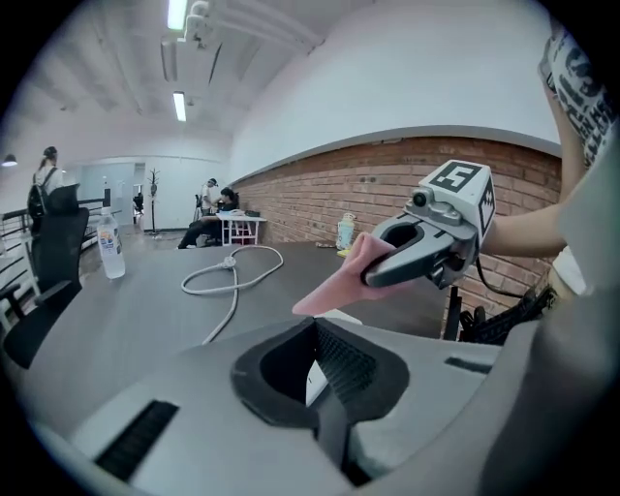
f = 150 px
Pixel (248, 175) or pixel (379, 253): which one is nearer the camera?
pixel (379, 253)
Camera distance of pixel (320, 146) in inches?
about 38.5 in
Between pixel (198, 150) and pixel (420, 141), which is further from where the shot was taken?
pixel (198, 150)
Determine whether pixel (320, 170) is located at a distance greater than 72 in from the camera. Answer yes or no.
no
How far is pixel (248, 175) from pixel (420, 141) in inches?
about 105.7 in
